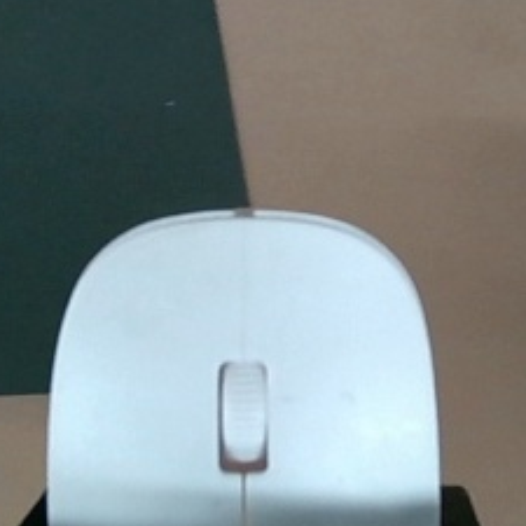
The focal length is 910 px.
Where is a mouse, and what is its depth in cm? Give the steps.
Pixel: (244, 417)
Edge pixels: (50, 488), (438, 488)
Size in pixels = 438 − 50 = 388 px
True size ≈ 5.5 cm
Depth = focal length × true size / size in pixels = 910 × 5.5 / 388 = 12.9 cm
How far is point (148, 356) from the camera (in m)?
0.13
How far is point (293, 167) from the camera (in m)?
0.30
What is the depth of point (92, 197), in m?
0.31
